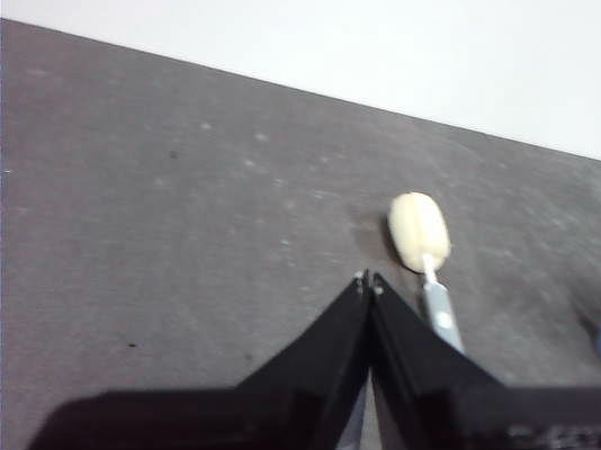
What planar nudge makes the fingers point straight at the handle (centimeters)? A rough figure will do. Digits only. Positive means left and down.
-6, 17

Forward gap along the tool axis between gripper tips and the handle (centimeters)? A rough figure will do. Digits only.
25

